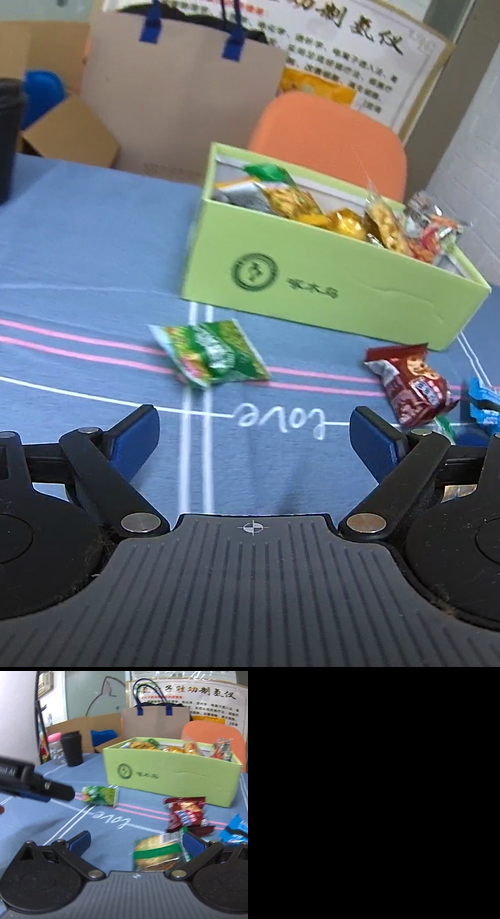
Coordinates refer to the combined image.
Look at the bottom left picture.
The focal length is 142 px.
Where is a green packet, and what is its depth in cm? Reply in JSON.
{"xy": [101, 796], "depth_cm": 25.6}
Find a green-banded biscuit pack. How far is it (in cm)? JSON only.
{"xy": [156, 854], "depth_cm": 13.9}
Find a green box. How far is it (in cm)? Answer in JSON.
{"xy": [171, 778], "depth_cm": 26.1}
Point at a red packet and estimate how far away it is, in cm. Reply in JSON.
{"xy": [186, 814], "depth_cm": 19.2}
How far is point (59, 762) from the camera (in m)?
0.523
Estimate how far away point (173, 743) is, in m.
0.368
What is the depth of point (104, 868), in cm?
15.8
